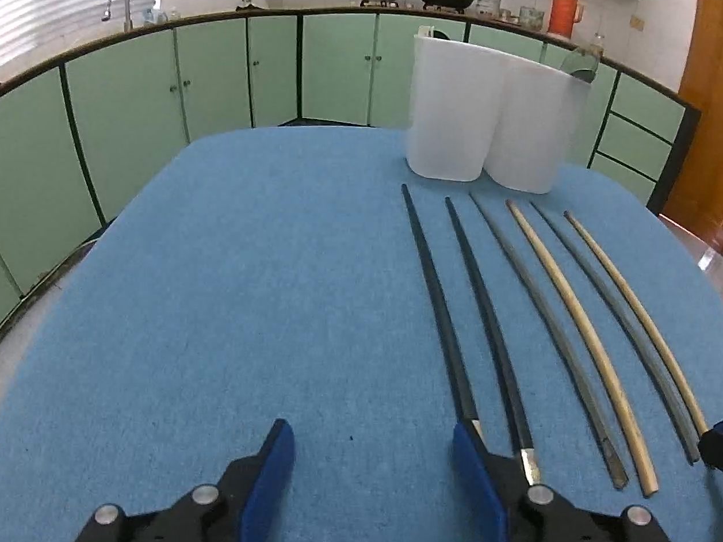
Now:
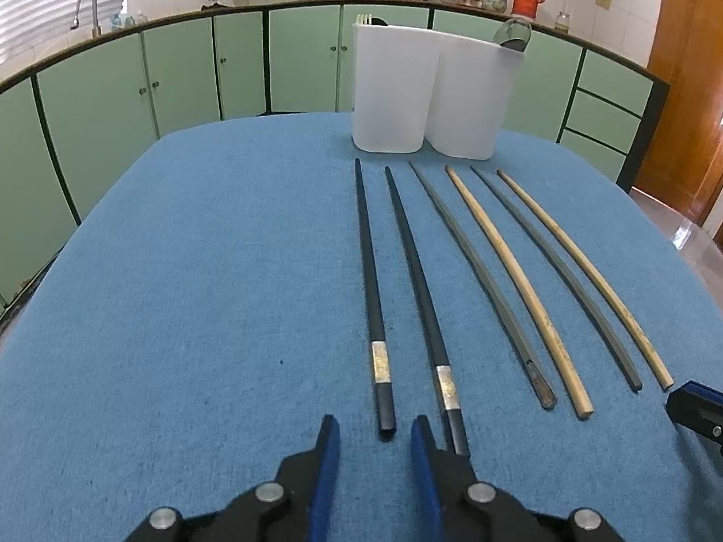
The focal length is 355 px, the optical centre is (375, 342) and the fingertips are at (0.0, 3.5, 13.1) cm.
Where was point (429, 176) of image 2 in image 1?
[493, 212]
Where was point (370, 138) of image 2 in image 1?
[427, 162]
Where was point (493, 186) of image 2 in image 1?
[557, 227]
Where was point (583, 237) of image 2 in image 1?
[644, 290]
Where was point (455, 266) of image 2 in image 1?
[531, 324]
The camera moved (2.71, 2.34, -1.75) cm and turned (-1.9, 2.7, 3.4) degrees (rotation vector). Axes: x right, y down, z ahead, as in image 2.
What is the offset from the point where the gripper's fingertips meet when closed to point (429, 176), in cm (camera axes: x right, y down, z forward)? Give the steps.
Same point in image 1: (493, 212)
Lens distortion: too large to triangulate
Depth ≈ 26.8 cm
Right of the camera ≈ 4.5 cm
Down from the camera ≈ -13.7 cm
Offset = (right, down, depth) - fingertips = (4.5, -13.7, 26.8) - (0.0, 3.5, 13.1) = (4.5, -17.2, 13.7) cm
Is that point where the fingertips would close? no
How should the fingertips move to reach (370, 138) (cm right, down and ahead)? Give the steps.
Same point in image 1: (427, 162)
Lens distortion: too large to triangulate
Depth ≈ 28.1 cm
Right of the camera ≈ -0.5 cm
Down from the camera ≈ -18.3 cm
Offset = (right, down, depth) - fingertips = (-0.5, -18.3, 28.1) - (0.0, 3.5, 13.1) = (-0.5, -21.8, 15.0) cm
Is that point where the fingertips would close? no
